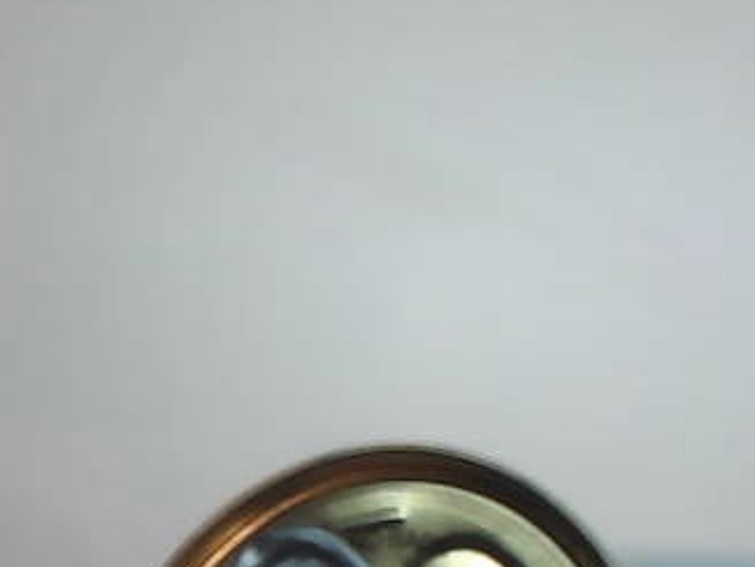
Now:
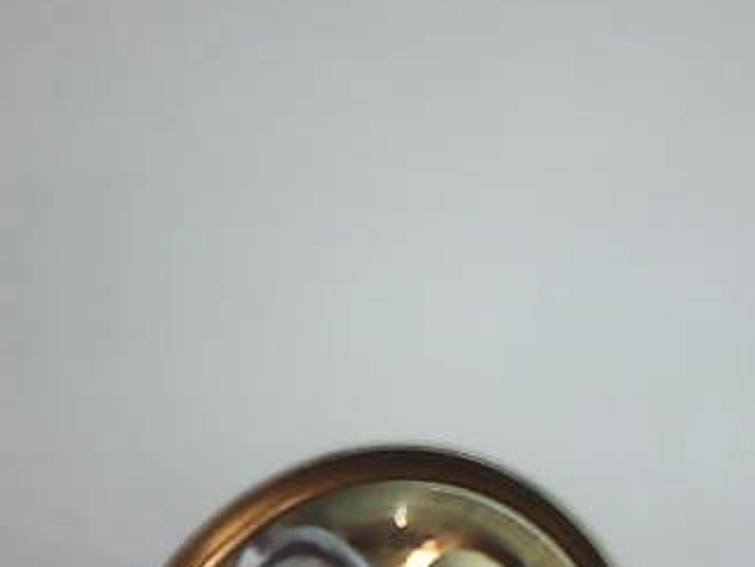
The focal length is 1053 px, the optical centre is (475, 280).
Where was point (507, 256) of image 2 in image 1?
[513, 330]
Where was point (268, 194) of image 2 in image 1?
[301, 264]
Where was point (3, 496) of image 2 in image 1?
[96, 549]
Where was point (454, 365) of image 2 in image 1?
[469, 434]
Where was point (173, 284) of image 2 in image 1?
[224, 353]
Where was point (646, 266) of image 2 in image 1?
[633, 341]
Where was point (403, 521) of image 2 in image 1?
moved
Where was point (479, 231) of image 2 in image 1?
[488, 305]
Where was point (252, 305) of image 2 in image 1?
[294, 374]
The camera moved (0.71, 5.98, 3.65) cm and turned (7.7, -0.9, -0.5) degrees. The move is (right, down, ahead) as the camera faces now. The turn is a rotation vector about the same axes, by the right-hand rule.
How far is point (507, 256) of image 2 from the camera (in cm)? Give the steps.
Match in image 1: (513, 330)
Lens distortion: small
Without the rotation = (513, 330) rotated by (-7.7, 0.9, 0.5) degrees = (529, 474)
Shift in y = 474 - 256 = 218 px
Pixels from centre = 474 - 280 = 194 px
Depth = (focal length × move down - pixels from centre × move ahead) / shift = (1053 × 5.98 - 194 × 3.65) / 218 = (6296.94 - 708.1) / 218 = 5588.84 / 218 = 25.6 cm
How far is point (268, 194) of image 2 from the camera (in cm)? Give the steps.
Match in image 1: (301, 264)
Lens distortion: small
Without the rotation = (301, 264) rotated by (-7.7, 0.9, 0.5) degrees = (316, 405)
Shift in y = 405 - 194 = 211 px
Pixels from centre = 405 - 280 = 125 px
Depth = (focal length × move down - pixels from centre × move ahead) / shift = (1053 × 5.98 - 125 × 3.65) / 211 = (6296.94 - 456.25) / 211 = 5840.69 / 211 = 27.7 cm
